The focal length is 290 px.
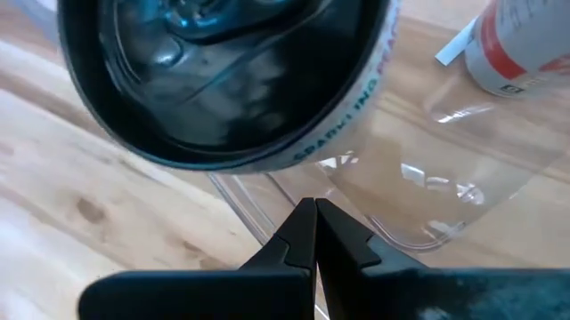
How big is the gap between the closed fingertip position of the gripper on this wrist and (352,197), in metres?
0.092

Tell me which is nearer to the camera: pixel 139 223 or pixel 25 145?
pixel 139 223

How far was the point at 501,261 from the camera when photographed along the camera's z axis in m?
0.174

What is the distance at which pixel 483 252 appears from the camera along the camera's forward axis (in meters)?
0.177

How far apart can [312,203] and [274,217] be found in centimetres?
11.6

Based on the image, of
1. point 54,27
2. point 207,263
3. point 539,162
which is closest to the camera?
point 539,162

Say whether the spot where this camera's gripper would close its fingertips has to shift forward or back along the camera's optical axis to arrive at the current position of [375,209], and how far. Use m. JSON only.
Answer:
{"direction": "forward", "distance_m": 0.083}

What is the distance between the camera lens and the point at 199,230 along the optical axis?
22.8 centimetres

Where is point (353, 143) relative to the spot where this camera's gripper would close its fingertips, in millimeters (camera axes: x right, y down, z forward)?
(31, -30, 85)

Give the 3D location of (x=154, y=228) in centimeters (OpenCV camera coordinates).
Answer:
(-11.3, 5.7, 23.9)

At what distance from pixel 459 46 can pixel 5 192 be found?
1.349 feet

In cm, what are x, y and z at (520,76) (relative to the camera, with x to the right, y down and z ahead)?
(11.3, -4.1, 14.1)

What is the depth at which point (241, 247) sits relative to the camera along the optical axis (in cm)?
21.9

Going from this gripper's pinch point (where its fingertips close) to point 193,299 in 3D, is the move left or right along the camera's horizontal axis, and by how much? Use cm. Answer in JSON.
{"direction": "left", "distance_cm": 2.2}

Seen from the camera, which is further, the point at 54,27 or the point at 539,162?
the point at 54,27

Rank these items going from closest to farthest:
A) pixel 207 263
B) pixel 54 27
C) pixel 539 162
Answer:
pixel 539 162
pixel 207 263
pixel 54 27

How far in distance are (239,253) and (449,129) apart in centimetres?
17.0

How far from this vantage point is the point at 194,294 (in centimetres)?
3.5

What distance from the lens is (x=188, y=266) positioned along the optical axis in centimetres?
23.2

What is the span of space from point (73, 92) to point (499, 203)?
1.122 ft

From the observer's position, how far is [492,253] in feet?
0.575

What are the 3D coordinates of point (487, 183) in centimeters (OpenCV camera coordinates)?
(11.9, 1.4, 17.5)

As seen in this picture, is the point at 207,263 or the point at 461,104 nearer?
the point at 461,104

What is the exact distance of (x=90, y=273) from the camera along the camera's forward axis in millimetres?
259

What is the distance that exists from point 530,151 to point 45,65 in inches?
15.22

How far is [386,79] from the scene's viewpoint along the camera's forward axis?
0.187 meters

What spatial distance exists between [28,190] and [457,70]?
378 mm
